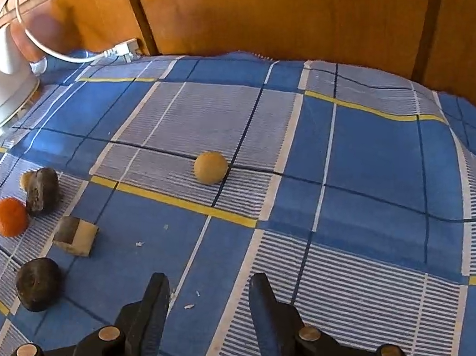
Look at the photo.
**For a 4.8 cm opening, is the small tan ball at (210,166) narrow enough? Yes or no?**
Yes.

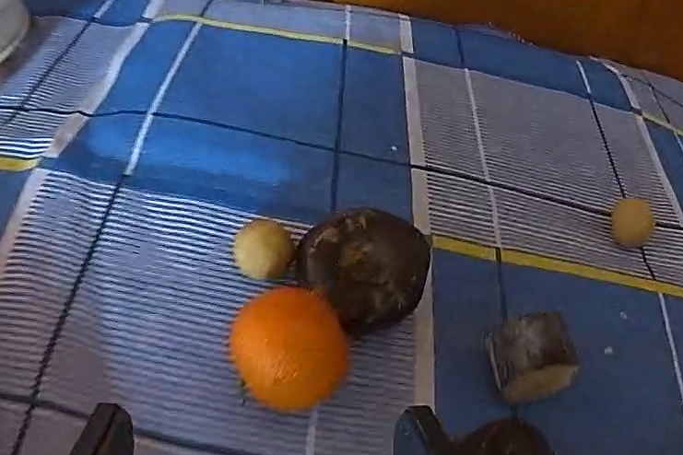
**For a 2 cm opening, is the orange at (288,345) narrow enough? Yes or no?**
No.

